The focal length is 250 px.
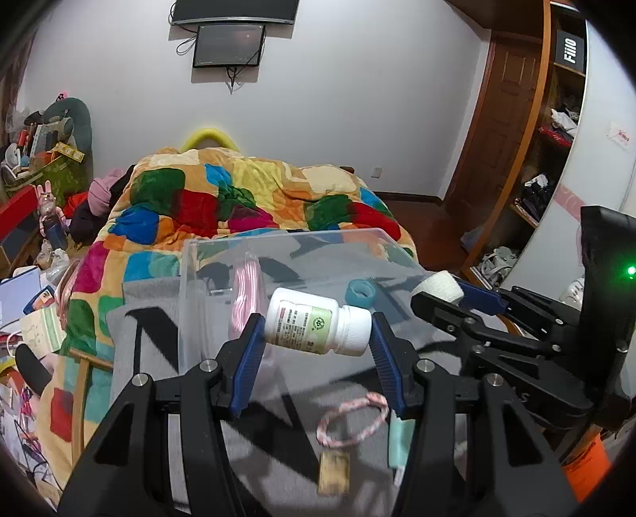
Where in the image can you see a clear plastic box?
(191, 278)

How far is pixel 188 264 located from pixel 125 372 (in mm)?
136

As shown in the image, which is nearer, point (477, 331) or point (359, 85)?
point (477, 331)

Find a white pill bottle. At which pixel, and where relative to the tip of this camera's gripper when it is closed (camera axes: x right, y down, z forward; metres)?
(318,326), offset (0.001, -0.003, -0.021)

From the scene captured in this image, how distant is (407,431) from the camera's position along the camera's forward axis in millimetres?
164

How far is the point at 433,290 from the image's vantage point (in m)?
0.161

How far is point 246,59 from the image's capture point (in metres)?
1.013

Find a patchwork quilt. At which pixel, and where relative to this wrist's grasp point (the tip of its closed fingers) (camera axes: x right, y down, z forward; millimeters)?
(239, 199), offset (-238, -210, 570)

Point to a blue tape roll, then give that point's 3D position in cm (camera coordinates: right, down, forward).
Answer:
[361,294], at (5.4, 4.6, 30.0)

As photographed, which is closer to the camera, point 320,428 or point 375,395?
point 320,428

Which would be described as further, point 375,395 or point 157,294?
point 157,294

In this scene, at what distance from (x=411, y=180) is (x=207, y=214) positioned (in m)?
2.014

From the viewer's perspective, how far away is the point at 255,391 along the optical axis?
19.3 cm

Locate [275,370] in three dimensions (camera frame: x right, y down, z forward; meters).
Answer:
(-0.041, 0.109, 0.216)

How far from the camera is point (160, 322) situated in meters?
0.226

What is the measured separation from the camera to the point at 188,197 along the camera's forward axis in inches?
22.30

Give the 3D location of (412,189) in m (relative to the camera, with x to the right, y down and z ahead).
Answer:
(0.918, -0.658, 2.195)

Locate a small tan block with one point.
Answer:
[334, 473]

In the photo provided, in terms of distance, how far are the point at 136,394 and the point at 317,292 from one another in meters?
0.266

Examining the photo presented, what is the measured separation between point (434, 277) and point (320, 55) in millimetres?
1654

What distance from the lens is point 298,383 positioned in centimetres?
20.8

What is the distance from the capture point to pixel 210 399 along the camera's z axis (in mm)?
61
